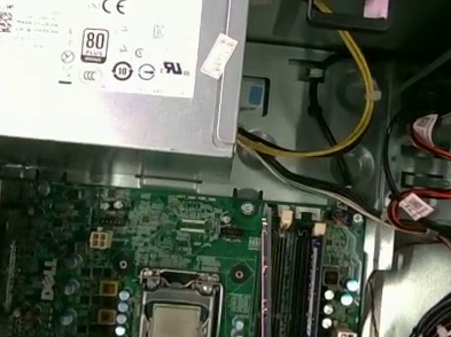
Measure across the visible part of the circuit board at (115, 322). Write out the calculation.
True span ≈ 16.0 cm
Opposite edges: (6, 314), (256, 334)
Span in the image = √((256 - 6)² + (334 - 314)²) = 251 px
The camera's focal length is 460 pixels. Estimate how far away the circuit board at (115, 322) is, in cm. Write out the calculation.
Depth = focal length · true span / span in the image = 460 · 16.0 / 251 = 29.3 cm
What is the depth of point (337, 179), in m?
0.310
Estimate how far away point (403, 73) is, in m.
0.309
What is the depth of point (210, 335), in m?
0.288
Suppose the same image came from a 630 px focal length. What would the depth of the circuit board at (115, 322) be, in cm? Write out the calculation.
Depth = focal length · true span / span in the image = 630 · 16.0 / 251 = 40.2 cm
